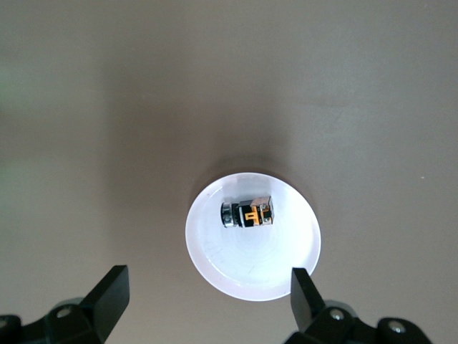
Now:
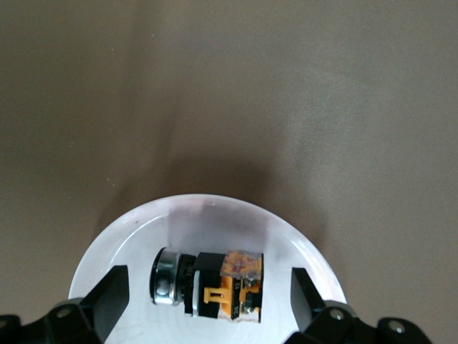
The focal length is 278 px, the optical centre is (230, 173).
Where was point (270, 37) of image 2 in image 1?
[250, 93]
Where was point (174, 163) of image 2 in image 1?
[219, 162]
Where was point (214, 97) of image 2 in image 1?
[231, 127]
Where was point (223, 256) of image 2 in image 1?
[251, 200]
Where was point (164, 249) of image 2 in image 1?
[223, 203]
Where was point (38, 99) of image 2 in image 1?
[149, 146]
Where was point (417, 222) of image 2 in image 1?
[343, 164]
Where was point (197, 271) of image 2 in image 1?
[240, 207]
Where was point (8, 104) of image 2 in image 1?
[136, 152]
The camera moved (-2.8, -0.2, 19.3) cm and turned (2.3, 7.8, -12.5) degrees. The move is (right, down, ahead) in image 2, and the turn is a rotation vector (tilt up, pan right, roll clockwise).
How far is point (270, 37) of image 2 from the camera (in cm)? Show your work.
Same point in image 1: (250, 93)
Lens distortion: small
Corrected for the turn = (250, 93) rotated by (-2.3, -7.8, 12.5) degrees = (228, 107)
Shift in y = 107 - 37 = 70 px
Pixels from centre = 107 - 173 = -66 px
Depth = (focal length · move down - pixels from centre · move ahead) / shift = (278 · (-0.2) - (-66) · 19.3) / 70 = (-55.6 - (-1273.8)) / 70 = 1218.2 / 70 = 17.4 cm
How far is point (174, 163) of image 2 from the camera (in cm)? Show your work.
Same point in image 1: (219, 162)
Lens distortion: small
Corrected for the turn = (219, 162) rotated by (-2.3, -7.8, 12.5) degrees = (182, 167)
Shift in x = 182 - 174 = 8 px, too small to triangulate
Depth by eye ≈ 18.8 cm
